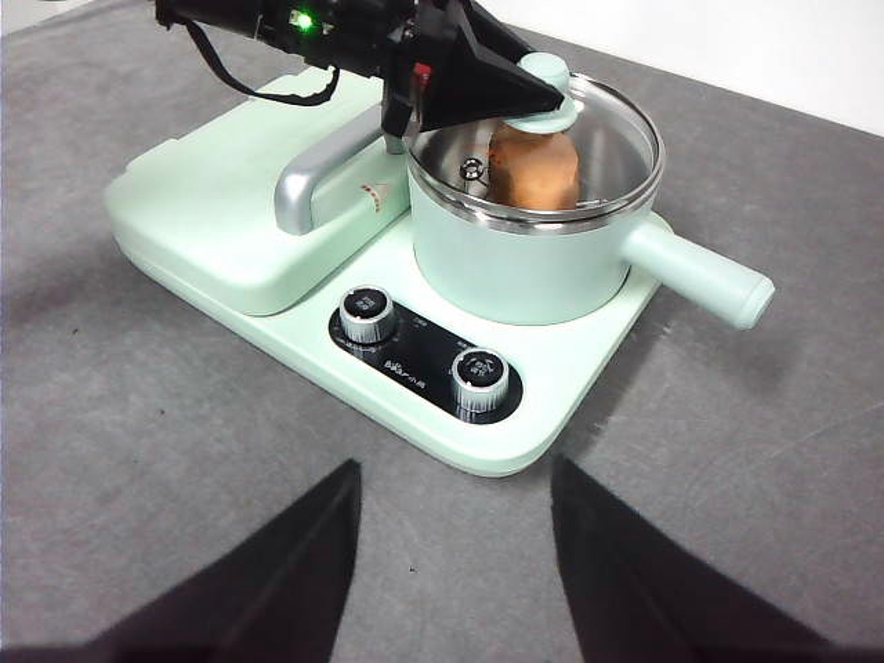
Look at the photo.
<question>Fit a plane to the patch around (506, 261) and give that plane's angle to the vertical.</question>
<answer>2 degrees</answer>
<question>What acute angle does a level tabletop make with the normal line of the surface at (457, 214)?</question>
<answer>4 degrees</answer>
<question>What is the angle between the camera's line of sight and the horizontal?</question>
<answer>50 degrees</answer>
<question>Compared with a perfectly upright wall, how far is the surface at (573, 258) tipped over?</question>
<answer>1 degree</answer>
